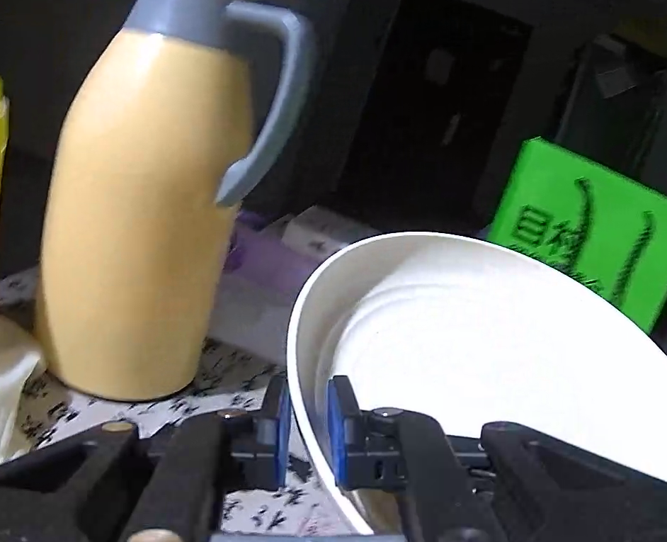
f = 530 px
> Give me the range from the camera to the yellow thermos jug at (x=144, y=241). In meters, please. A rough figure will do. Reply in plain English.
About 0.3 meters.
> In this picture, how far from the camera is the spot at (x=98, y=16)? In meters, please. A rough figure will do. Reply in plain English.
Depth: 2.5 meters.
> which one closer to camera, the spot at (x=387, y=330) or the spot at (x=173, y=372)? Reply in plain English.
Looks like the spot at (x=387, y=330).
> please estimate depth for the spot at (x=317, y=151)
In meters, please. A rough figure will do. Reply in plain English.
About 3.6 meters from the camera.
> Which is at a greater distance from the camera, the spot at (x=433, y=484) or the spot at (x=327, y=119)? Reply in plain English.
Looks like the spot at (x=327, y=119).
> Let me know the depth of the spot at (x=483, y=91). In meters, please. A rough figure will do. Reply in plain English.
Approximately 4.0 meters.
> What's the spatial distance between the spot at (x=317, y=151) and the yellow thermos jug at (x=144, y=241)? In meters, please. A rough figure will do. Reply in plain English.
That's roughly 3.4 meters.
